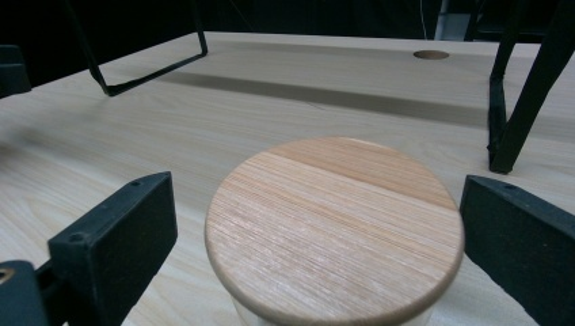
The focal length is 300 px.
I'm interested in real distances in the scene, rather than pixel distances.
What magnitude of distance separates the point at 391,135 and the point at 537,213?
20.5 centimetres

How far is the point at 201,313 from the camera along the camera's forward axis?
146 millimetres

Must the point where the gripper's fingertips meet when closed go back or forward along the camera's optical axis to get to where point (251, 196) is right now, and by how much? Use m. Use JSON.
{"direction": "back", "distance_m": 0.026}

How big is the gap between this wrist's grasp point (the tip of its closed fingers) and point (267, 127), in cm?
19.2

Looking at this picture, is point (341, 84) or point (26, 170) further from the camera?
point (341, 84)

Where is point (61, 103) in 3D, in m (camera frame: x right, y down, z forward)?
(-0.311, -0.081, 0.404)

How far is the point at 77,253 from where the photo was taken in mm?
55

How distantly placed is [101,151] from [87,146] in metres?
0.026

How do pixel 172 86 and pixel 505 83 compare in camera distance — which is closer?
pixel 505 83

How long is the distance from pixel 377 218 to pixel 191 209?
6.37 inches

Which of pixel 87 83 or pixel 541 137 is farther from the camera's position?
pixel 87 83

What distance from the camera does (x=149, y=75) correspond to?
18.02 inches

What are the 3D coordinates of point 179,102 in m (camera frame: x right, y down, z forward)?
(-0.135, -0.075, 0.371)

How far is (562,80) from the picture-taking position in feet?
1.085

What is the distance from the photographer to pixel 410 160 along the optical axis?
93 millimetres

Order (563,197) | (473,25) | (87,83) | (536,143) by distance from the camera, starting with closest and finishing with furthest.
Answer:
(563,197) < (536,143) < (87,83) < (473,25)

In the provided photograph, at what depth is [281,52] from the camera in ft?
1.698

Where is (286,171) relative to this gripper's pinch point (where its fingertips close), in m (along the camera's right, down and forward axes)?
(-0.009, -0.004, -0.018)

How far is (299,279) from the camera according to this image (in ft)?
0.207

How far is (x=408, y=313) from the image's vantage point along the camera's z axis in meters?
0.056

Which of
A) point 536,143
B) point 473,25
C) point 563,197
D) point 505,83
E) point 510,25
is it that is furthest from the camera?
point 473,25

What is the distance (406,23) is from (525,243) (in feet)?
7.683

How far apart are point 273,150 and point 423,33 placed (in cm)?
232.8

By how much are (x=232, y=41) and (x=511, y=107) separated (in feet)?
1.682

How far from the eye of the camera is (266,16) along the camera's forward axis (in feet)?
5.827

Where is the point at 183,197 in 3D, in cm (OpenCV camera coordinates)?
(-7.7, 2.6, 21.9)

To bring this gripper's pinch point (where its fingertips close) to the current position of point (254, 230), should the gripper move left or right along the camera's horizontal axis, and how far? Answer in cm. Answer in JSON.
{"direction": "left", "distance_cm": 1.7}
